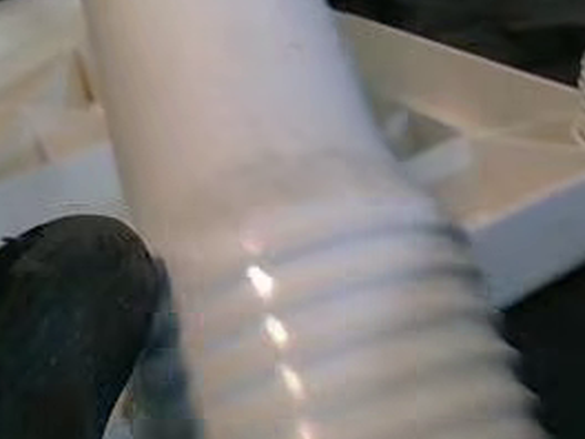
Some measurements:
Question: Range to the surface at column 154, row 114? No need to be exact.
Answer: Close to 11 cm.

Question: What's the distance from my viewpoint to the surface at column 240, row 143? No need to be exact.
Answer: The surface at column 240, row 143 sits about 10 cm away.

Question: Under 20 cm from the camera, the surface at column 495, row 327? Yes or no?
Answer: Yes

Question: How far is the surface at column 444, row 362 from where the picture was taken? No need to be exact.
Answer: The camera is 9 cm from the surface at column 444, row 362.

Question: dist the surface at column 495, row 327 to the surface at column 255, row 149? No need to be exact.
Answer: It comes to 3 cm.

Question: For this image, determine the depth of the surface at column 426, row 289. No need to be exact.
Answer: 9 cm or so.

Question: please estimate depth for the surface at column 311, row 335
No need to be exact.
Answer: It's 9 cm away.

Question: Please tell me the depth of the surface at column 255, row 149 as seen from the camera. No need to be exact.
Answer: That's 10 cm.

